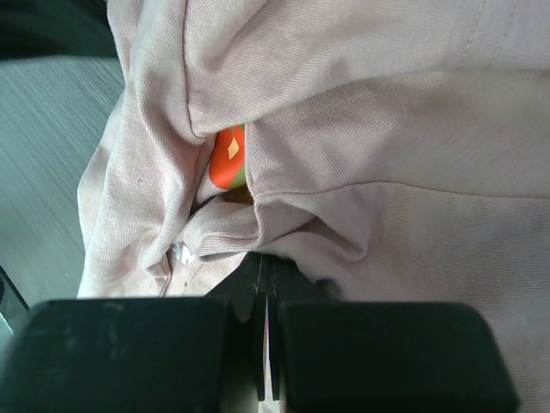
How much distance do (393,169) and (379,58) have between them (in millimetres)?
34

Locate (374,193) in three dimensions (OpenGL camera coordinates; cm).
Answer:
(3.2, 0.4, -11.0)

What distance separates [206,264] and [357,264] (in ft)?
0.292

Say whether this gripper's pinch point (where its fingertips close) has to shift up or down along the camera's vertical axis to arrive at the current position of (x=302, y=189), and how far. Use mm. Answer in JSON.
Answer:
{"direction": "up", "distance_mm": 23}

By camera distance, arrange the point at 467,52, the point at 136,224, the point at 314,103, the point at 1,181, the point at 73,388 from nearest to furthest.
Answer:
the point at 73,388
the point at 467,52
the point at 314,103
the point at 136,224
the point at 1,181

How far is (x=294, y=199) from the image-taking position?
0.107 metres

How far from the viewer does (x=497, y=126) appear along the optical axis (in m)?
0.088

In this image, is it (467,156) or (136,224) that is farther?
(136,224)

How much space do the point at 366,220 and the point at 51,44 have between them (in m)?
0.151

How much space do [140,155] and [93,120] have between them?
0.307 ft

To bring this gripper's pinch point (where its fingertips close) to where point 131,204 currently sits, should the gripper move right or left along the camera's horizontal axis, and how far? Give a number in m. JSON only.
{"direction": "left", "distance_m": 0.062}

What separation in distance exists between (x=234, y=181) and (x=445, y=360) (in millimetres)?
108

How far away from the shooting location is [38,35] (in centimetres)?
13.9

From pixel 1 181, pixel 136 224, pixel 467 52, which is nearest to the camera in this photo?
pixel 467 52

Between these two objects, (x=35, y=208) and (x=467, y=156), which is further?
(x=35, y=208)

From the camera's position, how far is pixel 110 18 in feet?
0.453

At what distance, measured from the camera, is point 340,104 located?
100 millimetres

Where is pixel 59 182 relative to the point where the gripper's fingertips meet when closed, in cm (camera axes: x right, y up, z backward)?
(-16.9, 3.6, -11.5)

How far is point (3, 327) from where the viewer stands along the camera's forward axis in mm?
563

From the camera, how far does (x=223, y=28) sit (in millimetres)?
99

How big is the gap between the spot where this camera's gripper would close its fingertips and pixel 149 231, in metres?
0.058

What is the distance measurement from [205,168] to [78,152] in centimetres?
14.4

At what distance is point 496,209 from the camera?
0.312 ft

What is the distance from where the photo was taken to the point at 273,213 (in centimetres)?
11.1

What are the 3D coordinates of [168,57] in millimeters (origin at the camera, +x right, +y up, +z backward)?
(-35, 48, -108)

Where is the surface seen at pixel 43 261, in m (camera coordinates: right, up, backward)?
(-0.244, -0.057, -0.348)

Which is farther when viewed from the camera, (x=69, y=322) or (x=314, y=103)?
(x=314, y=103)
